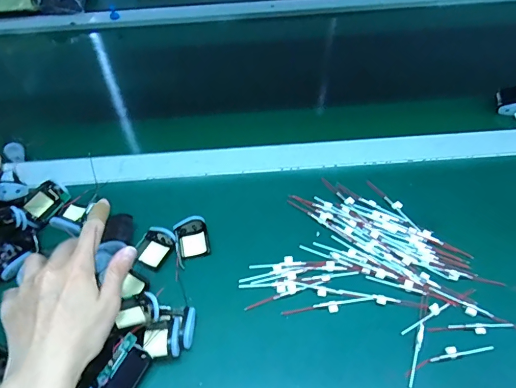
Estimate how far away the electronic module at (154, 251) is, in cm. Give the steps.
Edge pixels: (169, 229), (142, 264)
Physical size ≈ 4.8 cm
Apparent size = √((169 − 142)² + (264 − 229)²) = 44 px
Focal length ≈ 390 px
Depth = focal length × physical size / apparent size = 390 × 4.8 / 44 = 42.5 cm
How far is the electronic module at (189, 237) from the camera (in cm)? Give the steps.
Edge pixels: (187, 217), (197, 257)
Physical size ≈ 4.6 cm
Apparent size = √((197 − 187)² + (257 − 217)²) = 41 px
Depth = focal length × physical size / apparent size = 390 × 4.6 / 41 = 43.8 cm
